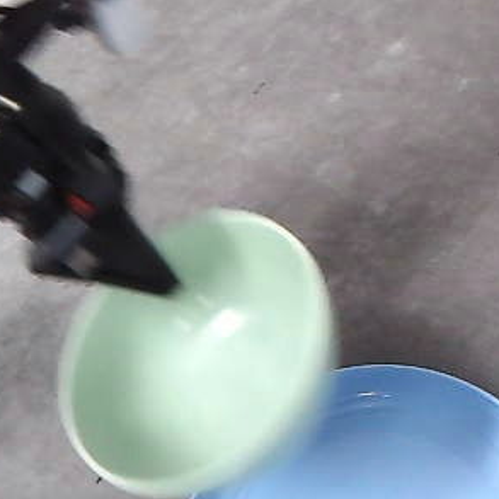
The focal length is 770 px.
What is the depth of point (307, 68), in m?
0.65
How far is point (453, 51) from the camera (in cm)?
60.2
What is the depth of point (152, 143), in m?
0.66
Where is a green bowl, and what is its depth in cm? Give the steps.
Position in the image: (184, 387)
Opposite edges: (82, 457), (314, 264)
Span in the image = √((314 - 82)² + (457 - 264)²) = 302 px
Actual span ≈ 14.2 cm
Distance from the camera = focal length · actual span / span in the image = 770 · 14.2 / 302 = 36.2 cm
